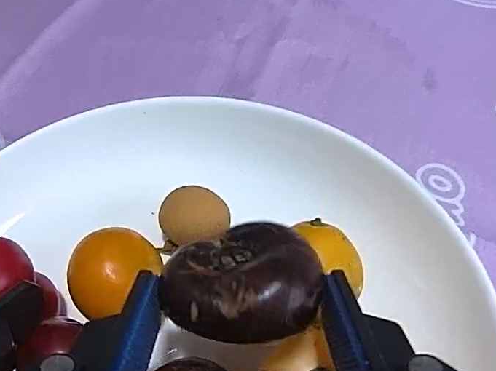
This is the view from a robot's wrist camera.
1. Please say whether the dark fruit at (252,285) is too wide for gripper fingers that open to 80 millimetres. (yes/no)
No
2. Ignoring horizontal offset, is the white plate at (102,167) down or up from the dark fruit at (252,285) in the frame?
up
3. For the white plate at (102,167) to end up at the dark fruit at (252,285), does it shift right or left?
right
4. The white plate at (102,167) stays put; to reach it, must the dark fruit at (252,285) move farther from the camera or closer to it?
farther
